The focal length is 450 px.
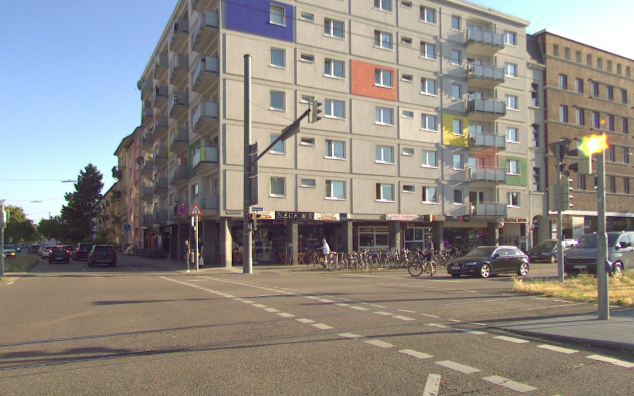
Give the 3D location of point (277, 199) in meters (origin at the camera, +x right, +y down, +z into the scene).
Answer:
(-2.62, 0.13, 29.54)

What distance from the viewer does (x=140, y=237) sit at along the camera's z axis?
5338 cm

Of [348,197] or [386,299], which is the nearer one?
[386,299]

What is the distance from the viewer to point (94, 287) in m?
14.6

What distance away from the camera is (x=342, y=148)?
1288 inches

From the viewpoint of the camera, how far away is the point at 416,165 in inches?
1412

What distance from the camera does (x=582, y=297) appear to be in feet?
38.6

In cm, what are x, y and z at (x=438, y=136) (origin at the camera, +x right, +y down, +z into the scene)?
(958, -473, 3733)

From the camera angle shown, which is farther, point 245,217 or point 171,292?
point 245,217

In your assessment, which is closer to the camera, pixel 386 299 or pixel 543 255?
pixel 386 299

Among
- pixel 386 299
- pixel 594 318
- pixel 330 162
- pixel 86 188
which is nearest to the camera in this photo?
pixel 594 318

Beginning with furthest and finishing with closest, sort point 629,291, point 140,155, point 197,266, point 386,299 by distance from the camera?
point 140,155, point 197,266, point 629,291, point 386,299

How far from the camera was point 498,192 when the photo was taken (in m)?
40.4

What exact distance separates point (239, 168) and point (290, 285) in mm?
13894

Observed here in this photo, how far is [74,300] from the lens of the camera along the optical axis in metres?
11.0

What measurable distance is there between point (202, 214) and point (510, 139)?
2931cm

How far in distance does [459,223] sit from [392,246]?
32.0ft

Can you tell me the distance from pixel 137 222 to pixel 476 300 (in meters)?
49.2

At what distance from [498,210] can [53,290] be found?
34.3 metres

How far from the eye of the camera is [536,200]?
4315 centimetres

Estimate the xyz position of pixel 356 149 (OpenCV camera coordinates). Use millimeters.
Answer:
(2750, -3409, 33106)

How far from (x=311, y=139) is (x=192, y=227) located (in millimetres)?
11102

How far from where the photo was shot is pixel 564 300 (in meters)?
11.3
